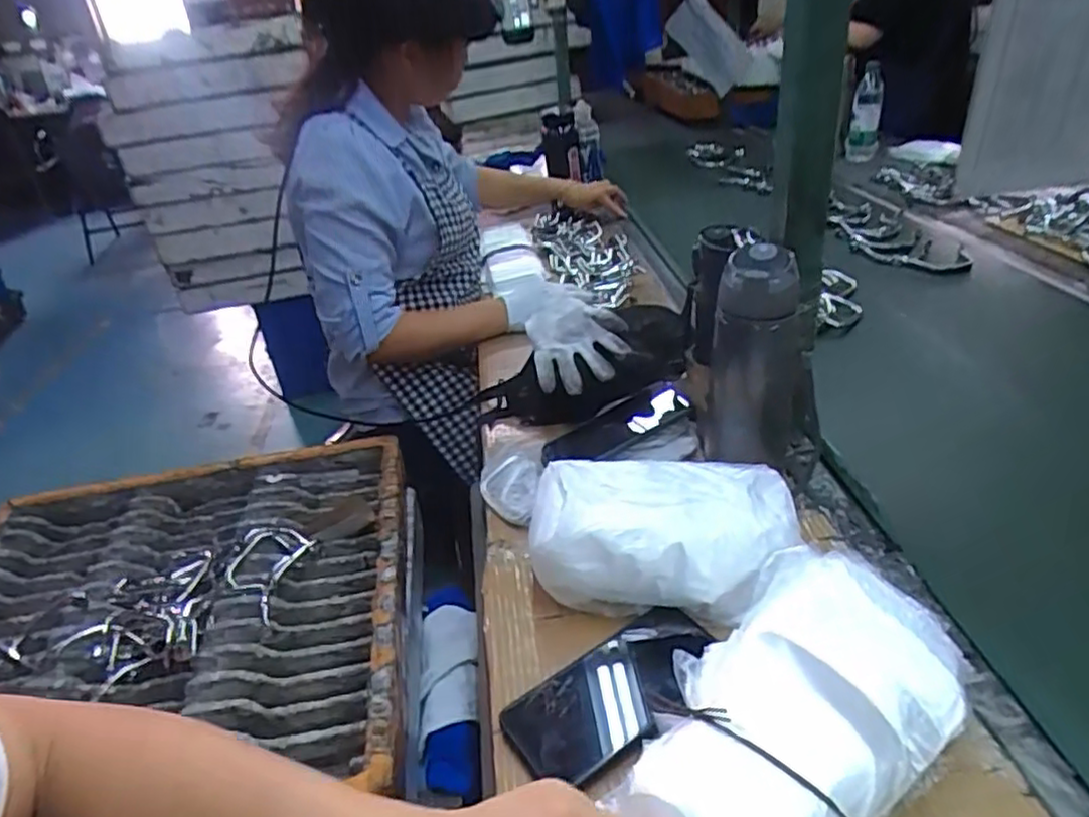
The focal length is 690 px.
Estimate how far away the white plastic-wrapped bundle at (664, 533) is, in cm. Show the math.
Opposite edges: (530, 528), (802, 544)
Real span ≈ 23.2 cm
Span in pixels = √((802 − 530)² + (544 − 528)²) = 272 px
Depth = focal length × real span / span in pixels = 690 × 23.2 / 272 = 58.9 cm
